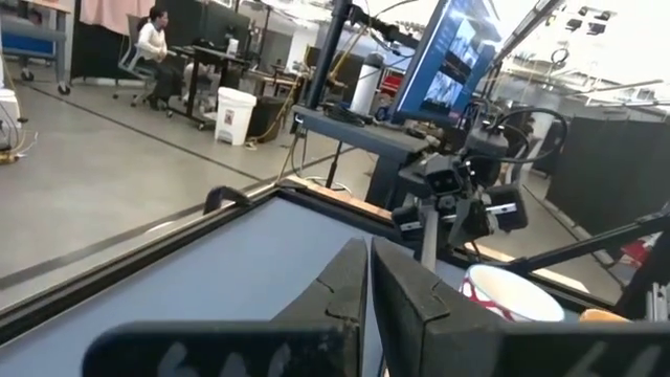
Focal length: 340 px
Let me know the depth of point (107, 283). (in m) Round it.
0.37 metres
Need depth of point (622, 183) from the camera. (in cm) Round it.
373 centimetres
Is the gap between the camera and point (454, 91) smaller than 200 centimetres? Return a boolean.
True
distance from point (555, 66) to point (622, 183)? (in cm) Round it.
174 centimetres
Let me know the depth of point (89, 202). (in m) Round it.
2.18 metres
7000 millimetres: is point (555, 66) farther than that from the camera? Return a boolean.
False
